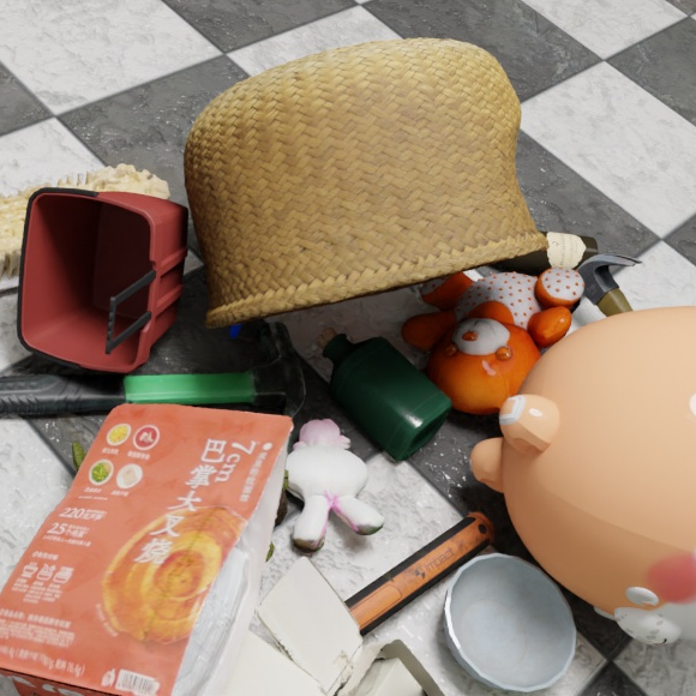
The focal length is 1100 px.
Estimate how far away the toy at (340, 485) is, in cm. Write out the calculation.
Endpoints: (313, 419), (313, 552)
Physical span ≈ 11.1 cm
Span in pixels = 552 - 419 = 133 px
Depth = focal length * physical span / span in pixels = 1100 * 11.1 / 133 = 91.8 cm
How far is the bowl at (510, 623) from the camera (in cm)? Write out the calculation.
Endpoints: (510, 555), (510, 692)
Physical span ≈ 10.7 cm
Span in pixels = 692 - 555 = 137 px
Depth = focal length * physical span / span in pixels = 1100 * 10.7 / 137 = 85.9 cm
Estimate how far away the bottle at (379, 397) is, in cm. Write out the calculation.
Endpoints: (329, 339), (430, 441)
Physical span ≈ 12.9 cm
Span in pixels = sqrt((430 - 329)^2 + (441 - 339)^2) = 144 px
Depth = focal length * physical span / span in pixels = 1100 * 12.9 / 144 = 98.5 cm
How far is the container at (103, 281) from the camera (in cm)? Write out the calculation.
Endpoints: (108, 191), (107, 372)
Physical span ≈ 14.7 cm
Span in pixels = sqrt((108 - 107)^2 + (372 - 191)^2) = 181 px
Depth = focal length * physical span / span in pixels = 1100 * 14.7 / 181 = 89.3 cm
